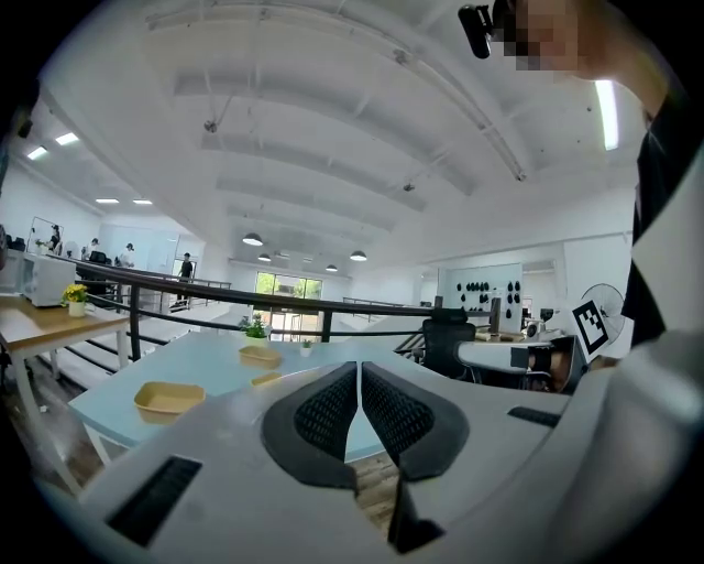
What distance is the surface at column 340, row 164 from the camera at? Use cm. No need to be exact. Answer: It's 309 centimetres away.
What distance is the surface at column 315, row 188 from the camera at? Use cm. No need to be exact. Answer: It's 390 centimetres away.
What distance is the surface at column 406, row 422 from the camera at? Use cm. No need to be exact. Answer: It's 6 centimetres away.
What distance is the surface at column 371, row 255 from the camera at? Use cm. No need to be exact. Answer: It's 640 centimetres away.
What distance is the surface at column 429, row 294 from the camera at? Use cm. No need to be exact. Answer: It's 538 centimetres away.
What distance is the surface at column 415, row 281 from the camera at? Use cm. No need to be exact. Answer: It's 472 centimetres away.
